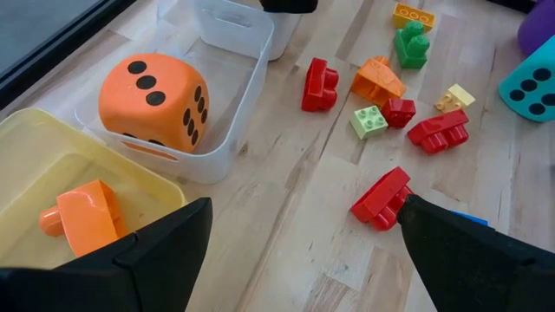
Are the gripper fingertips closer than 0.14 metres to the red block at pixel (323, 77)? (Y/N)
N
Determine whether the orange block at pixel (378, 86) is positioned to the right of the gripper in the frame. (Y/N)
Y
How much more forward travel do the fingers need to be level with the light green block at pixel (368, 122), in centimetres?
Looks like 23.4 centimetres.
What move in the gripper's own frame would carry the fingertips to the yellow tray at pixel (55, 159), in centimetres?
The TCP reaches the yellow tray at pixel (55, 159) after a tool-frame translation of 25.6 centimetres left, 4.9 centimetres down and 18.7 centimetres forward.
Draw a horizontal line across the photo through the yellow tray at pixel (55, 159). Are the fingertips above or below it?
The fingertips appear below the yellow tray at pixel (55, 159) in the photo.
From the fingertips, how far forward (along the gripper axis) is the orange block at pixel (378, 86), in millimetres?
266 millimetres from the fingertips.
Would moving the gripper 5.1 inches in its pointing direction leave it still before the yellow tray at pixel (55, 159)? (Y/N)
Y
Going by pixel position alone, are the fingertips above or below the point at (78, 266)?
The fingertips appear above the point at (78, 266) in the photo.
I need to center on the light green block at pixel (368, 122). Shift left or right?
It's right for the light green block at pixel (368, 122).
